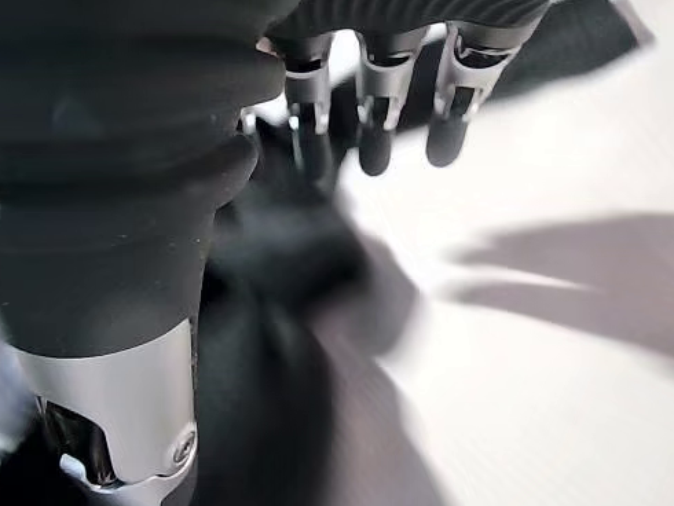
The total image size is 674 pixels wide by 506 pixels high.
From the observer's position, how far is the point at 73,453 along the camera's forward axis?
67 mm

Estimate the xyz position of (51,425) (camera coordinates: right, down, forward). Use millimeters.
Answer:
(-46, 28, 65)

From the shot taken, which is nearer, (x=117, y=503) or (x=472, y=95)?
(x=117, y=503)

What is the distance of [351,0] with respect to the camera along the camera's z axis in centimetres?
9.0

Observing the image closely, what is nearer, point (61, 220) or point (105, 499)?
point (61, 220)

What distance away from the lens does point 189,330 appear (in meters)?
0.072

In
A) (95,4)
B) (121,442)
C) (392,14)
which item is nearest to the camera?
(95,4)

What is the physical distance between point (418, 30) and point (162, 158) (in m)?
0.087

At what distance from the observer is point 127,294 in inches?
2.31

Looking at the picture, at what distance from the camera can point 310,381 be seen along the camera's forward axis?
13.1 centimetres

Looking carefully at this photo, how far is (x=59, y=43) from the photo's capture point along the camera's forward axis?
0.041 meters

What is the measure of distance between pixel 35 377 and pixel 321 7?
3.40 inches

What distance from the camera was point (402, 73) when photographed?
0.139m

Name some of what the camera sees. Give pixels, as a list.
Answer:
- dark cloth (251,381)

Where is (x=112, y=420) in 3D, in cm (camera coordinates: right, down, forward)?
(-3.6, 2.7, 6.7)

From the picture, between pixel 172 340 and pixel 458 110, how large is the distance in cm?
12.1

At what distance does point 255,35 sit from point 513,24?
0.231 ft

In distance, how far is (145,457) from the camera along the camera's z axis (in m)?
0.072
